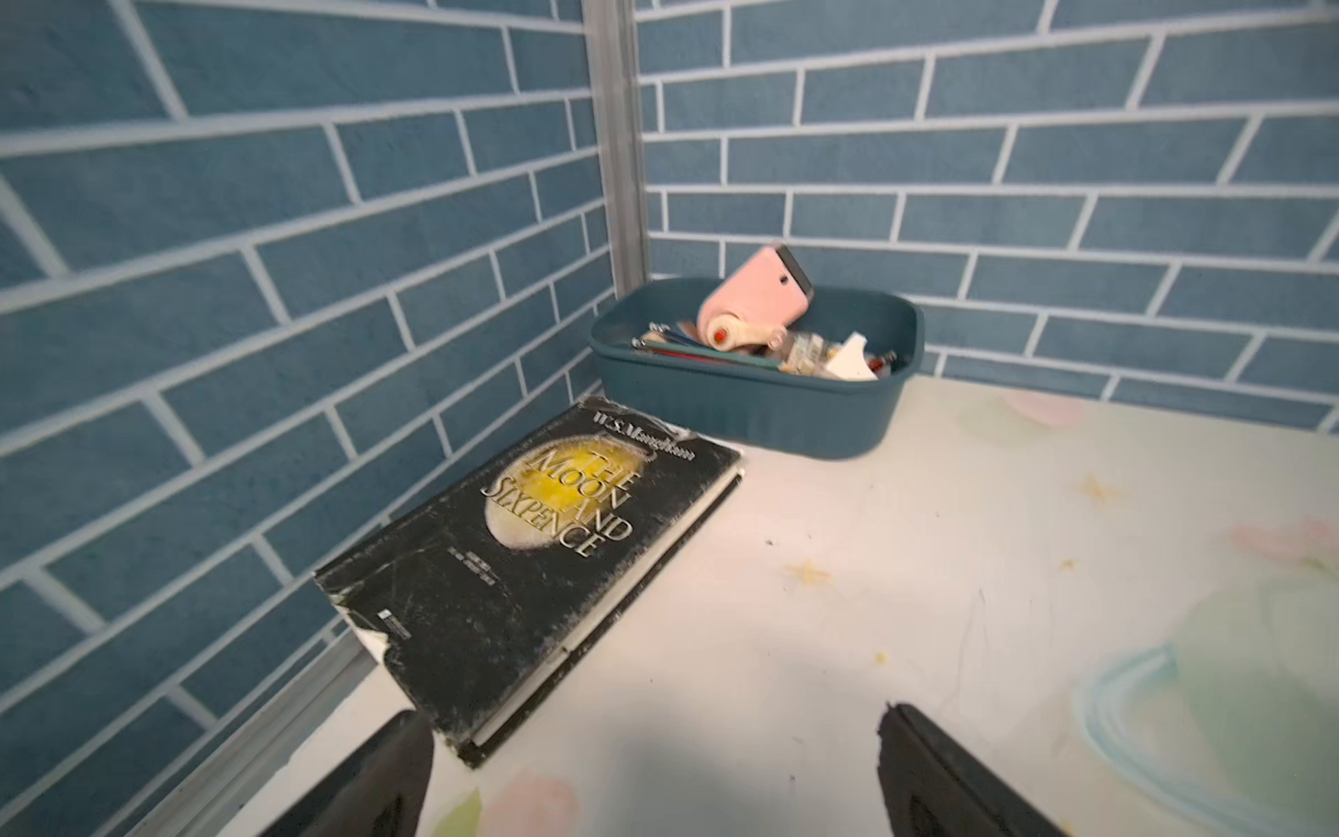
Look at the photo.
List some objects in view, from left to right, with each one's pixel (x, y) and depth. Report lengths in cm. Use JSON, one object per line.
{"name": "black hardcover book", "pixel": [480, 598], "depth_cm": 24.2}
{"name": "pink plastic device", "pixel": [770, 288], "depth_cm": 37.6}
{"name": "teal plastic basket", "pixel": [815, 417], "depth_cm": 31.6}
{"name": "white plastic piece", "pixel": [849, 363], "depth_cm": 31.7}

